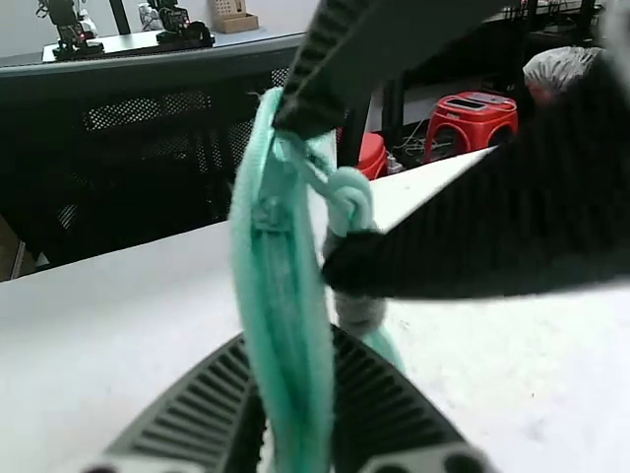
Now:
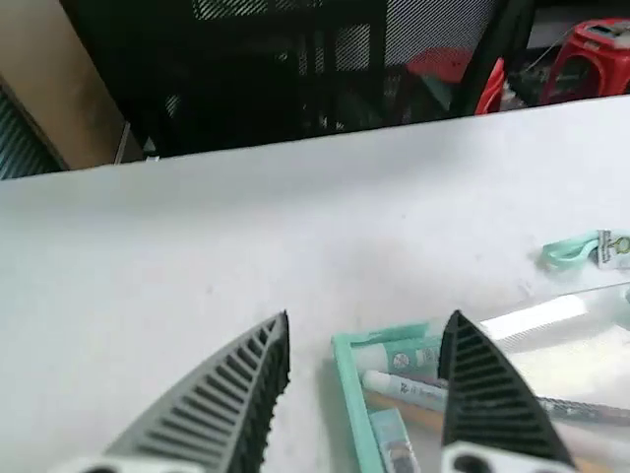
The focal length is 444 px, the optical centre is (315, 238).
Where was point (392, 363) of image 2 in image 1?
hidden
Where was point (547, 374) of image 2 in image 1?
[434, 392]
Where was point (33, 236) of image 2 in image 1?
out of view
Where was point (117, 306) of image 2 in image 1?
[10, 419]
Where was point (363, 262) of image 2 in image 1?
hidden
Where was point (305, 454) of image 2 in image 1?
out of view
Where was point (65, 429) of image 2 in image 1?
out of view
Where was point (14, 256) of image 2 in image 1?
out of view
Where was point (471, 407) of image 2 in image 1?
on the gripper
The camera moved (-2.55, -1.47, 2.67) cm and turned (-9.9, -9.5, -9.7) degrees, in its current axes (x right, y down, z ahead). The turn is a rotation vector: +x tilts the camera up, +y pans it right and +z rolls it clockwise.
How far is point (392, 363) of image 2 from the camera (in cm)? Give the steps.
Same point in image 1: hidden, so can't triangulate
Depth by eye: about 27.2 cm
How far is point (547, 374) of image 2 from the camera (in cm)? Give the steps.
Same point in image 1: (434, 392)
Lens distortion: small
Corrected for the turn = (434, 392) rotated by (9.9, 9.5, 9.7) degrees = (487, 340)
Disparity in x = 487 - 547 = -60 px
Pixels from centre = 487 - 315 = 172 px
Depth = (focal length * move right - pixels from centre * move ahead) / disparity = (444 * (-2.55) - 172 * 2.67) / (-60) = (-1132.2 - 459.24) / (-60) = -1591.44 / (-60) = 26.5 cm
